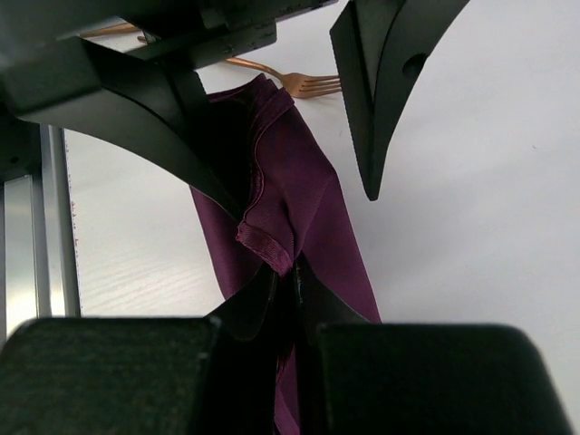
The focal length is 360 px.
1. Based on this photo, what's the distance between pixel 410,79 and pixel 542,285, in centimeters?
19.5 cm.
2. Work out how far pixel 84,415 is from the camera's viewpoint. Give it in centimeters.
2.9 cm.
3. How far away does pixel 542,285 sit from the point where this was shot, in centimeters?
23.2 cm.
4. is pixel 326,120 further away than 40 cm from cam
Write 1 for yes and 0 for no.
0
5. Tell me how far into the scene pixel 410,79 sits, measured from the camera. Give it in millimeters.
115 mm.
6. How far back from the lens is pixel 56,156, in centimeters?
29.2 cm.
